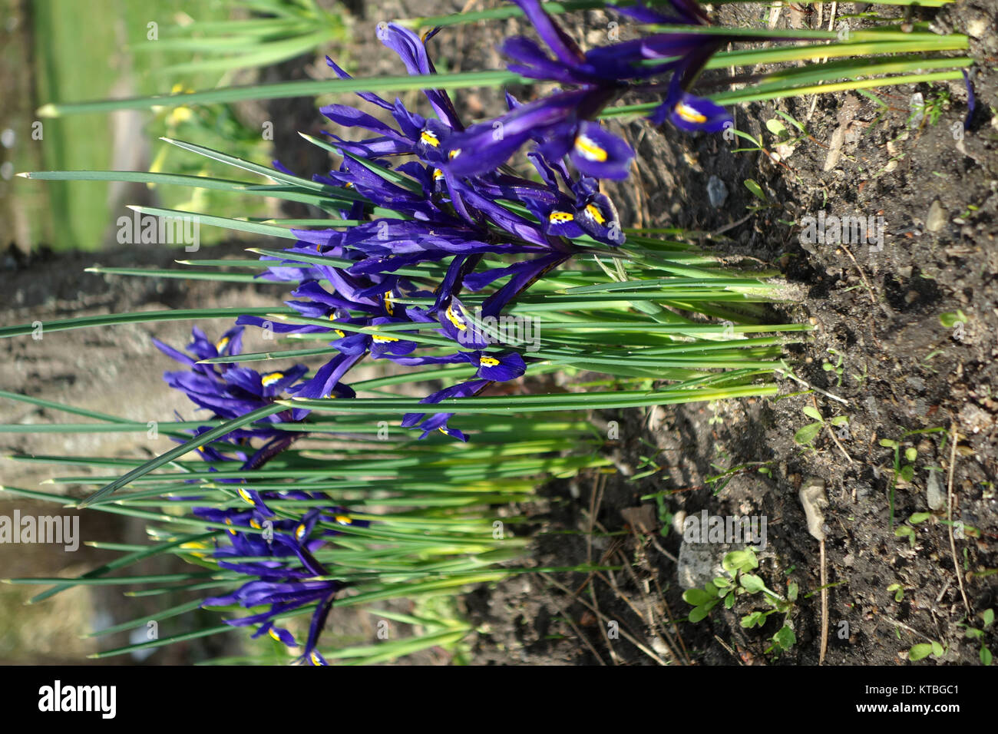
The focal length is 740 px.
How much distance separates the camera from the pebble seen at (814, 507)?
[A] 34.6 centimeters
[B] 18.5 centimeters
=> A
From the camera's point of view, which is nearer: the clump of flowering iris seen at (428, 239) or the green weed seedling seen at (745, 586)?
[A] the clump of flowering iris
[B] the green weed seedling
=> A
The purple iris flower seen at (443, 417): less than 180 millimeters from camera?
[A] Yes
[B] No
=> B
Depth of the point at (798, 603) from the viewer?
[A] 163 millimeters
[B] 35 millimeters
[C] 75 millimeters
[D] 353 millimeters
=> D
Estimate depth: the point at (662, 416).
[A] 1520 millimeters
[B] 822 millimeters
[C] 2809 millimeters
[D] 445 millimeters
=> D
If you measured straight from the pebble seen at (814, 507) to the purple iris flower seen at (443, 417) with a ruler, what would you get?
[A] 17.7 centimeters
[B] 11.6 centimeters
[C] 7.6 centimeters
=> A
